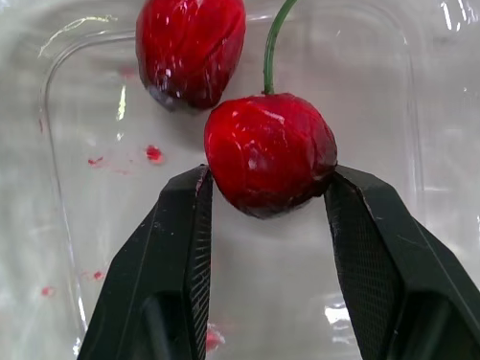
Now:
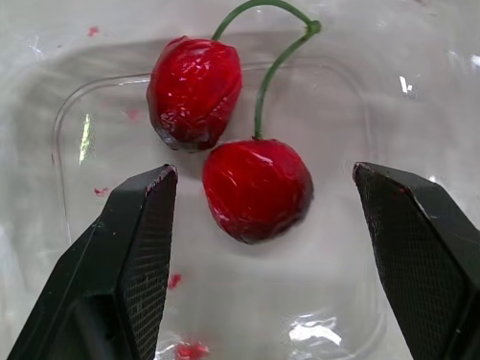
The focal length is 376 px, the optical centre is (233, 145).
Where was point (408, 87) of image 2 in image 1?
[456, 26]
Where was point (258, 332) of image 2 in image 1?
[280, 318]
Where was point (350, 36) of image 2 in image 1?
out of view
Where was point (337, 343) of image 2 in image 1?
hidden
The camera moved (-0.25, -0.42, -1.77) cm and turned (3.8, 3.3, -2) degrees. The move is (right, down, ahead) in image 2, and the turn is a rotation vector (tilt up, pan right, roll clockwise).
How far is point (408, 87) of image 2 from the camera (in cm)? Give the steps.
Same point in image 1: (456, 26)
Lens distortion: small
Corrected for the turn = (456, 26) rotated by (-3.8, -3.3, 2) degrees = (427, 63)
Shift in y = 63 - 87 = -24 px
Pixels from centre = 63 - 145 = -82 px
Depth = (focal length * move down - pixels from centre * move ahead) / shift = (376 * (-0.42) - (-82) * (-1.77)) / (-24) = (-157.92 - 145.14) / (-24) = -303.06 / (-24) = 12.6 cm
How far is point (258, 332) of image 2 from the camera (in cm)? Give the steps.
Same point in image 1: (280, 318)
Lens distortion: small
Corrected for the turn = (280, 318) rotated by (-3.8, -3.3, 2) degrees = (253, 349)
Shift in y = 349 - 332 = 17 px
Pixels from centre = 349 - 145 = 204 px
Depth = (focal length * move down - pixels from centre * move ahead) / shift = (376 * (-0.42) - 204 * (-1.77)) / 17 = (-157.92 - (-361.08)) / 17 = 203.16 / 17 = 12.0 cm
